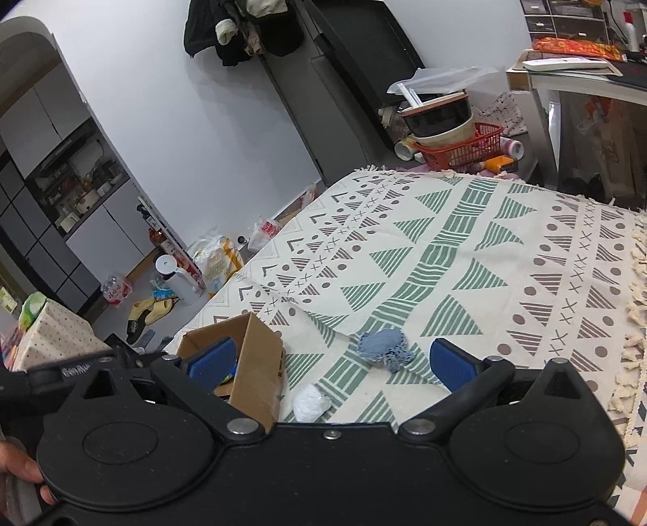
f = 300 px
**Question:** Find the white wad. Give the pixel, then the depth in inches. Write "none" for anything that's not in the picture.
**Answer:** (309, 407), 13.0 inches

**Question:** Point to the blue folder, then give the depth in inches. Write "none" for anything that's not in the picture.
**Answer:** none

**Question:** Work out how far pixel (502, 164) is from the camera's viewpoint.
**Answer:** 21.2 inches

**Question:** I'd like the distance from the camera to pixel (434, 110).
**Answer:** 21.2 inches

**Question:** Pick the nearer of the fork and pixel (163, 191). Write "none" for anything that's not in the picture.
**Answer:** none

